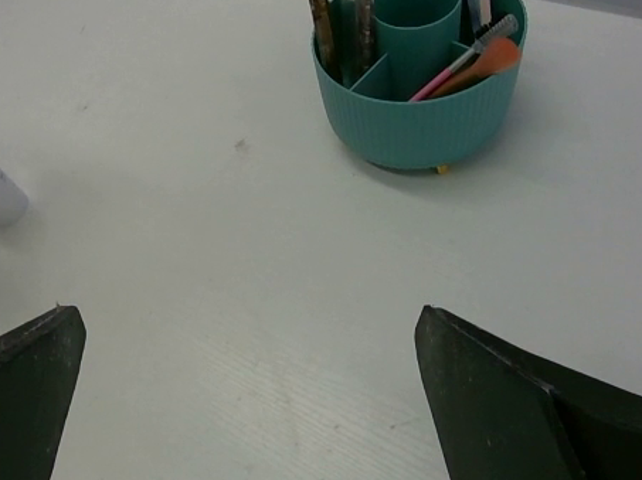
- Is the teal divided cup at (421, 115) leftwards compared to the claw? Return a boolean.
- False
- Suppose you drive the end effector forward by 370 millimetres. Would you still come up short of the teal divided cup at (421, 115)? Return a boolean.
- False
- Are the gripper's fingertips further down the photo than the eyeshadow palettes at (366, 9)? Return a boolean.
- True.
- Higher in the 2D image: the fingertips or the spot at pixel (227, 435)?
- The fingertips.
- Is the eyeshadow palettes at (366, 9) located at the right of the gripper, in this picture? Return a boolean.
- True
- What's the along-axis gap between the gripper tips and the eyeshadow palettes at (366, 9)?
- About 27 centimetres.
